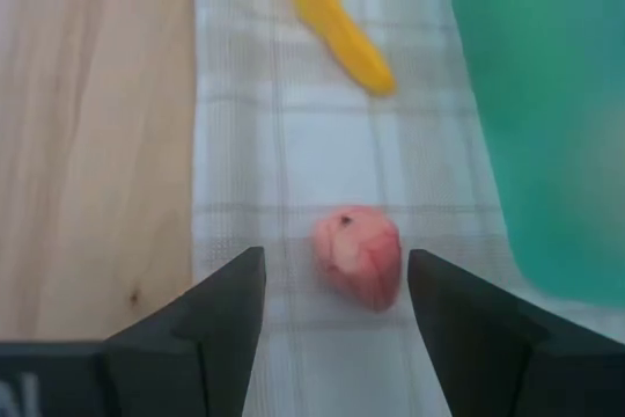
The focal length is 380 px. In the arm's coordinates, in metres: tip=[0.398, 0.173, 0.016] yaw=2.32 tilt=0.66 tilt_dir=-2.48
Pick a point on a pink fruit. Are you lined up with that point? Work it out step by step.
Pink fruit: pixel (357, 235)
Spot straight below the gripper: (341, 269)
Gap right in the image ≈ 0.005 m
Gap up in the image ≈ 0.009 m
Image right, in the arm's axes = (cos(yaw), sin(yaw)) = (cos(2.32), sin(2.32)) = (-0.681, 0.732)
Image up, in the arm's axes = (-sin(yaw), cos(yaw)) = (-0.732, -0.681)
Move = gap right × image right + gap up × image up = 0.005 × (-0.681, 0.732) + 0.009 × (-0.732, -0.681) = (-0.010, -0.002) m
Goal = tip + move = (0.398, 0.173) + (-0.010, -0.002) = (0.388, 0.171) m
Distance to move = √((-0.010)² + (-0.002)²) = 0.010 m
Lined up (within 0.02 m)? 0.010 < 0.02, so yes
